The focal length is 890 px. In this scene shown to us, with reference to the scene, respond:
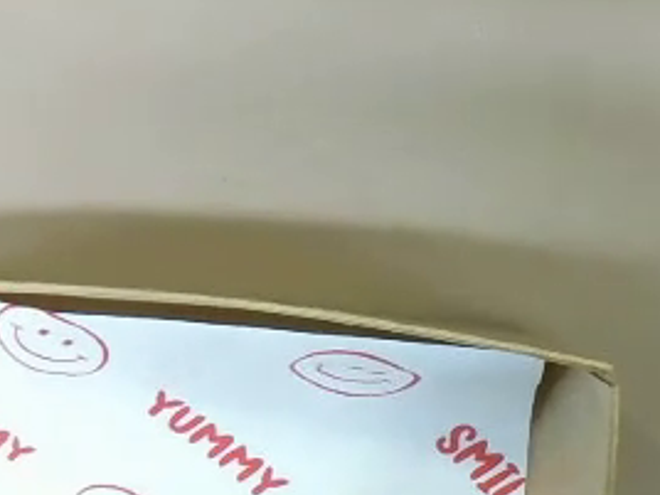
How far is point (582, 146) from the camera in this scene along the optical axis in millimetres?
120

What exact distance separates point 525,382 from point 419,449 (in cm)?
2.2

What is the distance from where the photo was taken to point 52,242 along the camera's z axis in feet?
0.481

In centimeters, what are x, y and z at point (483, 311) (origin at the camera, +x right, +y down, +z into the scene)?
(2.3, 0.9, 13.0)

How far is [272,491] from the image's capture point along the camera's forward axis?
0.479ft

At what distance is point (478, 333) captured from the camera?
0.430ft

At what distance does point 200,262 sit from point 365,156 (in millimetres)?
32

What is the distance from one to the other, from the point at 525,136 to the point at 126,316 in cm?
6.2

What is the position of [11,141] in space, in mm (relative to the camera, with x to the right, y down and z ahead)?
(-53, -19, 143)

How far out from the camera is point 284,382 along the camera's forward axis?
130 mm

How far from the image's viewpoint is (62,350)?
12.9 centimetres

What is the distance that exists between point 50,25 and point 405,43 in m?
0.057

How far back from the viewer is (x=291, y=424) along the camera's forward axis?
0.453 feet

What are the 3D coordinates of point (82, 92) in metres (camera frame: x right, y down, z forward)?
(-0.039, -0.025, 0.138)

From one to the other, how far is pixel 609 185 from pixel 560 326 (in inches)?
0.87

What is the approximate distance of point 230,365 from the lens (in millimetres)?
128

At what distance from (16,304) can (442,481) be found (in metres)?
0.072

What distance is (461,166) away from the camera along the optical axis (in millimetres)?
125
